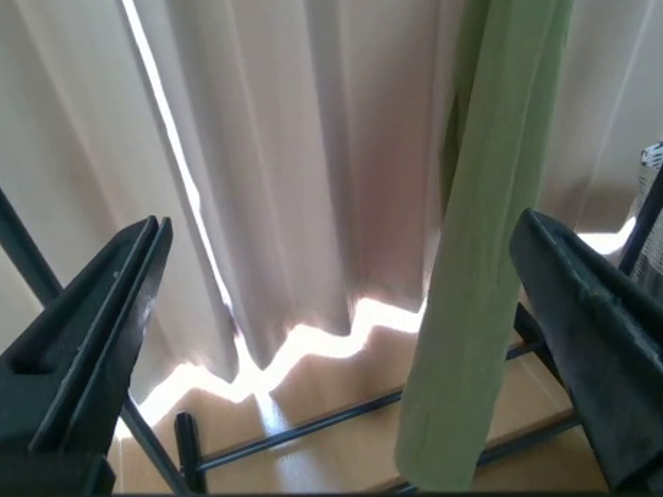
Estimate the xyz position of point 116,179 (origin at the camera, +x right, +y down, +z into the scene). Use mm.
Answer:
(-302, -97, 639)

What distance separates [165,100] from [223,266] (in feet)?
0.99

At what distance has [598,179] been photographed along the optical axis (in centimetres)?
98.2

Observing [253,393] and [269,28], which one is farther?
[253,393]

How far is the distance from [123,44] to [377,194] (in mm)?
468

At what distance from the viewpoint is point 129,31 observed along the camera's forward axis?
19.54 inches

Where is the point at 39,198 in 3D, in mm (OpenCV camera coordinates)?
(-391, -67, 602)

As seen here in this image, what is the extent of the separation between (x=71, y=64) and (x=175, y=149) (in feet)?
0.50

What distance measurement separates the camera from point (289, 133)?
0.68 metres

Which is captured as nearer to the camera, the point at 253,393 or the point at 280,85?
the point at 280,85

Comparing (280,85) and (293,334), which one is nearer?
(280,85)

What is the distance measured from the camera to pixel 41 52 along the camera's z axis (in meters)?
0.52

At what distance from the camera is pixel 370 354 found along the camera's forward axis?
3.412 feet

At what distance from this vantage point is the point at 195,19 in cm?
54.0

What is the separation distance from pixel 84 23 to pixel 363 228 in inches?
21.39

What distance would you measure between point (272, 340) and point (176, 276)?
0.933ft

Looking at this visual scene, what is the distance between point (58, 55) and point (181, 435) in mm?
699

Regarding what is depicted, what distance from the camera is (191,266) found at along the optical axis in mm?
750

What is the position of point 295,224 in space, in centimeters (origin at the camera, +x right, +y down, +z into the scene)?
(-6.3, -4.2, 81.0)

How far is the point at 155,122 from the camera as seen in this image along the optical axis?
1.869 ft

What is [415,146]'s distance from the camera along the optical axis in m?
0.79
